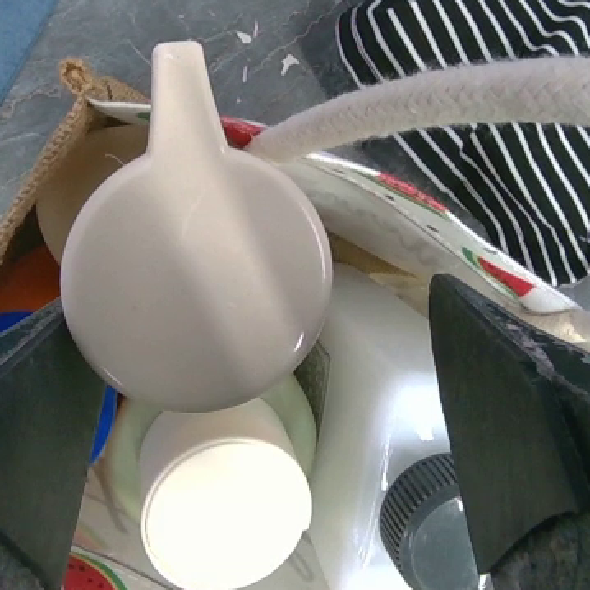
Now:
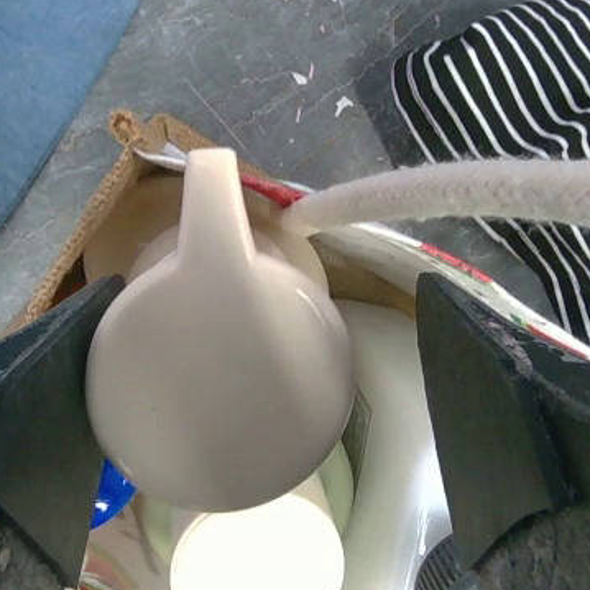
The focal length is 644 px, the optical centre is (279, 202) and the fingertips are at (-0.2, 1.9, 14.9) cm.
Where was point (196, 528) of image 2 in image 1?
[167, 479]
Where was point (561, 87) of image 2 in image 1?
[500, 38]
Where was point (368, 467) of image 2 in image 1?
[330, 412]
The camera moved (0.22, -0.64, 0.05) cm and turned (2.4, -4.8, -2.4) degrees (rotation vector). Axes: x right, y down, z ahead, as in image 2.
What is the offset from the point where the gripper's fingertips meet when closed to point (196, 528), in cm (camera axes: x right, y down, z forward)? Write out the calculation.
Match in image 1: (167, 479)
Lens distortion: small
Without the rotation = (167, 479) rotated by (-2.4, 4.8, 2.4) degrees = (208, 504)
Shift in y = 504 − 528 = -24 px
Pixels from centre = 504 − 202 = 302 px
Depth = (focal length × move down − pixels from centre × move ahead) ÷ shift = (644 × (-0.64) − 302 × 0.05) ÷ (-24) = (-412.16 − 15.1) ÷ (-24) = -427.26 ÷ (-24) = 17.8 cm
Right of the camera = (x − centre x) × depth ÷ focal length = (196 − 279) × 17.8 ÷ 644 = -2.3 cm
Down from the camera = (y − centre y) × depth ÷ focal length = (528 − 202) × 17.8 ÷ 644 = 9.0 cm
Offset = (right, down, depth) − fingertips = (-2.3, 9.0, 17.8) − (-0.2, 1.9, 14.9) = (-2.1, 7.1, 2.9) cm
Is that point where the fingertips would close? no
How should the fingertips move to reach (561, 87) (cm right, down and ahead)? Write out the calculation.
Match in image 1: (500, 38)
Lens distortion: small
Without the rotation = (500, 38) rotated by (-2.4, 4.8, 2.4) degrees = (566, 72)
Shift in y = 72 − 87 = -15 px
Pixels from centre = 72 − 202 = -130 px
Depth = (focal length × move down − pixels from centre × move ahead) ÷ shift = (644 × (-0.64) − (-130) × 0.05) ÷ (-15) = (-412.16 − (-6.5)) ÷ (-15) = -405.66 ÷ (-15) = 27.0 cm
Right of the camera = (x − centre x) × depth ÷ focal length = (561 − 279) × 27.0 ÷ 644 = 11.8 cm
Down from the camera = (y − centre y) × depth ÷ focal length = (87 − 202) × 27.0 ÷ 644 = -4.8 cm
Offset = (right, down, depth) − fingertips = (11.8, -4.8, 27.0) − (-0.2, 1.9, 14.9) = (12.0, -6.7, 12.1) cm
Is that point where the fingertips would close? no
